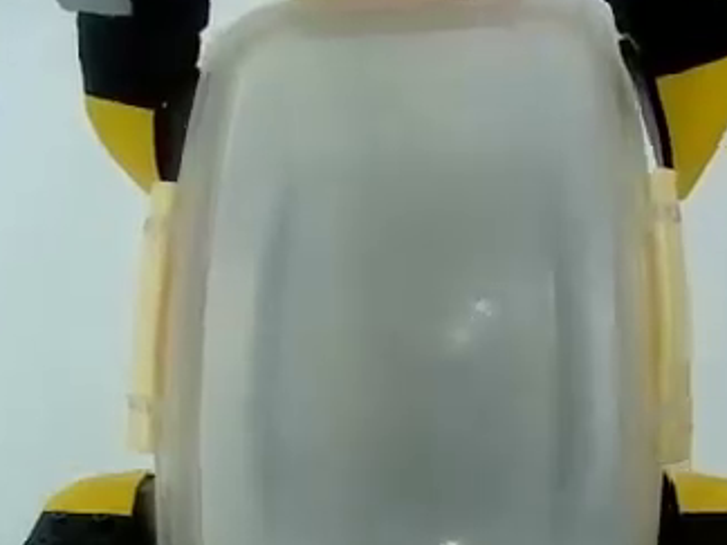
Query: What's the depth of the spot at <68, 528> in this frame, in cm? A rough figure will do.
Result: 7 centimetres
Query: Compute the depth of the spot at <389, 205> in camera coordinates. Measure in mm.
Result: 141 millimetres
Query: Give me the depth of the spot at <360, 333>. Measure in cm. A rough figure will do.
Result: 14 centimetres
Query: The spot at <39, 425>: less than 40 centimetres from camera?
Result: Yes
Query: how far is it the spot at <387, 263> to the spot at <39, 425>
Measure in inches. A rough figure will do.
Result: 8 inches
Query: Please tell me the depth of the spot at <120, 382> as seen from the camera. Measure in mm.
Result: 182 millimetres
